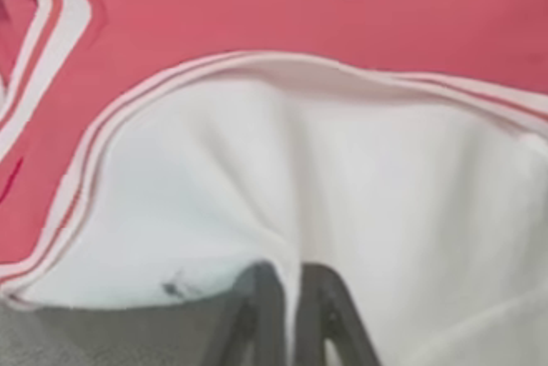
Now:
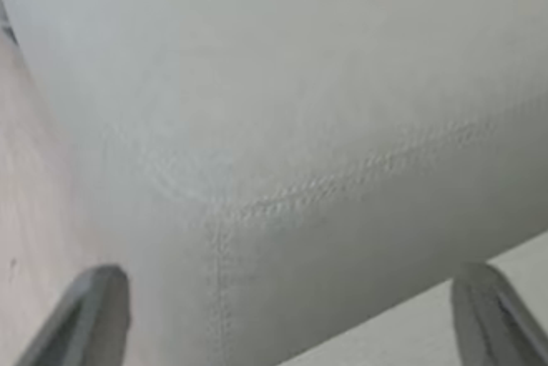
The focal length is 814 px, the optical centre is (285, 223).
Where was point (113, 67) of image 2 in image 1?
out of view
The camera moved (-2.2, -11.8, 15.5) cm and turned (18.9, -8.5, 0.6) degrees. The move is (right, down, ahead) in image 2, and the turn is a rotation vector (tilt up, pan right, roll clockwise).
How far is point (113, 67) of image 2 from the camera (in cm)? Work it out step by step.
Match in image 1: out of view, so can't triangulate
Estimated depth: about 68.3 cm
